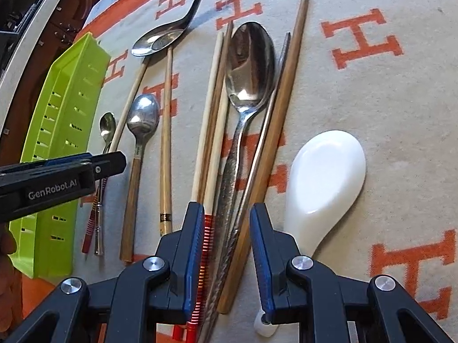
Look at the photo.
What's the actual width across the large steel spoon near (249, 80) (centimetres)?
3.2 cm
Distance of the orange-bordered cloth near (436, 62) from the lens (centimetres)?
12.3 cm
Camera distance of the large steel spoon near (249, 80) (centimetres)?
17.4 cm
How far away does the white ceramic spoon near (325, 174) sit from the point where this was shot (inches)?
5.1 in
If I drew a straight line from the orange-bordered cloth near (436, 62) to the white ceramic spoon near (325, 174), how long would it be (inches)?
4.0 in
